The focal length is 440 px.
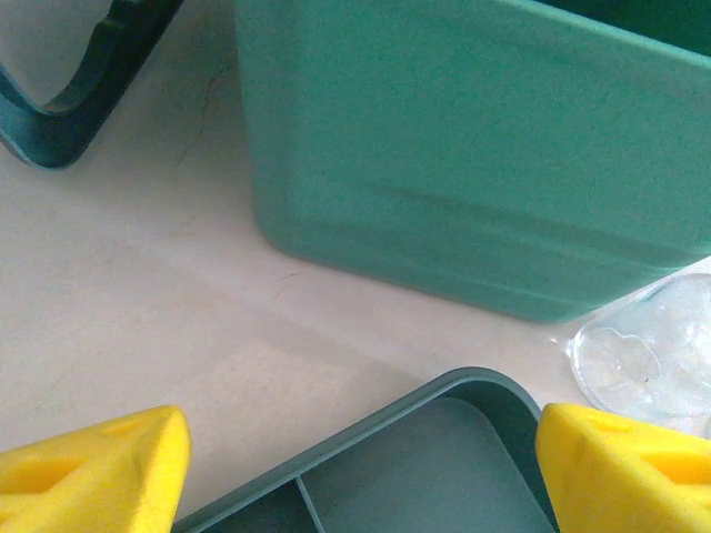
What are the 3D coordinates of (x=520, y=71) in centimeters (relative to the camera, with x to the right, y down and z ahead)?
(3.1, -3.6, 8.1)

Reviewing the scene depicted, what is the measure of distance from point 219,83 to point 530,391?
7.79 inches

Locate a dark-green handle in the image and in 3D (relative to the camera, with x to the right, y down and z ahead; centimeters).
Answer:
(78,111), at (-10.6, -5.9, 16.5)

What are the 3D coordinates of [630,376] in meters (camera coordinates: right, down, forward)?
(0.116, 0.047, 0.184)

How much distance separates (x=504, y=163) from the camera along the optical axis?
10.3 cm

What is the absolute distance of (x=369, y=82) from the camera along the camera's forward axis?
0.295 feet

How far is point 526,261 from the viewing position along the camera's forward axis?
0.461ft

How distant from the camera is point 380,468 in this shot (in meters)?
0.148

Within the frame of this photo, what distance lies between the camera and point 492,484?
0.153 m

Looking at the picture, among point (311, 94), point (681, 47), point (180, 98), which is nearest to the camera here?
point (311, 94)

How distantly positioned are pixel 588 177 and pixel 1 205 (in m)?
0.201

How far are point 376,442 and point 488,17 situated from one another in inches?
5.15

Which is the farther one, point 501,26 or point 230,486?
point 230,486

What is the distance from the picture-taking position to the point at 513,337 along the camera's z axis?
0.597ft

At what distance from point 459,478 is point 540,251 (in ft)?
0.273

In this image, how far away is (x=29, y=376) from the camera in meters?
0.143

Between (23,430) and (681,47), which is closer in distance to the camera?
(23,430)

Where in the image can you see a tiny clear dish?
(644,358)

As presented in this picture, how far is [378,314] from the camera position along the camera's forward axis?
175mm
